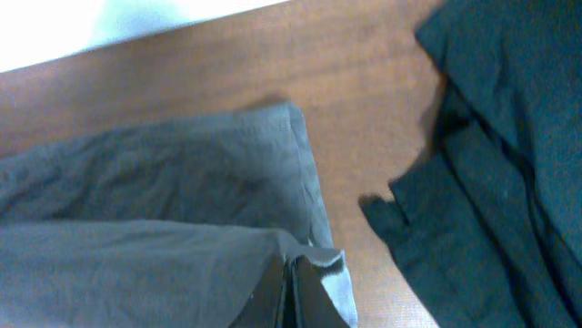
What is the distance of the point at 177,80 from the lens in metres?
0.39

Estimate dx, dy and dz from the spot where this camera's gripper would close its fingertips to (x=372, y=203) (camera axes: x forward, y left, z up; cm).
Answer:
(21.7, -8.9, -0.8)

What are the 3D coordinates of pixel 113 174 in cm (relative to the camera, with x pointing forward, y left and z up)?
(37.7, 22.5, -1.5)

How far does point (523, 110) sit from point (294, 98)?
0.23 meters

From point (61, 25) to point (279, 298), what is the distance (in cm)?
46.8

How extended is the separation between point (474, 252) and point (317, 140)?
7.40 inches

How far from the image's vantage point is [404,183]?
308 millimetres

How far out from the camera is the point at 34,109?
1.394 ft

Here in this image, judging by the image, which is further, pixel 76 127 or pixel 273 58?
pixel 76 127

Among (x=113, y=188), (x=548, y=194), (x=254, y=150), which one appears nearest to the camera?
(x=548, y=194)

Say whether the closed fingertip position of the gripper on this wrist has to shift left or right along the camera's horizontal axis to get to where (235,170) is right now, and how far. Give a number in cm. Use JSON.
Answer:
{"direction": "left", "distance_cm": 6.1}

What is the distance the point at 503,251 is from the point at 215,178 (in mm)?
300

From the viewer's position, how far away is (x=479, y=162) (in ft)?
0.91

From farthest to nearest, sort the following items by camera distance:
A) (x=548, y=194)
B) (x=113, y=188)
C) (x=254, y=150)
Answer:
(x=113, y=188) → (x=254, y=150) → (x=548, y=194)

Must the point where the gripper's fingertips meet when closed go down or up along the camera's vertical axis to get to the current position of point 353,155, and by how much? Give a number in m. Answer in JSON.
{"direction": "up", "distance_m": 0.043}

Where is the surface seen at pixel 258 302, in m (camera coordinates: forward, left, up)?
(0.063, 0.006, -0.030)

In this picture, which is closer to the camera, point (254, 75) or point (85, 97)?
point (254, 75)

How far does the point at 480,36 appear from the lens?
0.985ft

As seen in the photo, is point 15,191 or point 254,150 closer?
point 254,150

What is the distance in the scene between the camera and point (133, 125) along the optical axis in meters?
0.38

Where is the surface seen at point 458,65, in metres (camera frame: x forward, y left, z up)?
(0.302, -0.176, 0.101)

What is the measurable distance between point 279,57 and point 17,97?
1.310 ft

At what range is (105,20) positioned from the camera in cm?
37.2

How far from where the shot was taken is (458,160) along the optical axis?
28.1cm

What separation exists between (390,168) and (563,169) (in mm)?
144

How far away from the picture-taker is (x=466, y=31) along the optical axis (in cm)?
30.6

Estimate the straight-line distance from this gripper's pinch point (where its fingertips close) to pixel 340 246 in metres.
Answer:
0.23
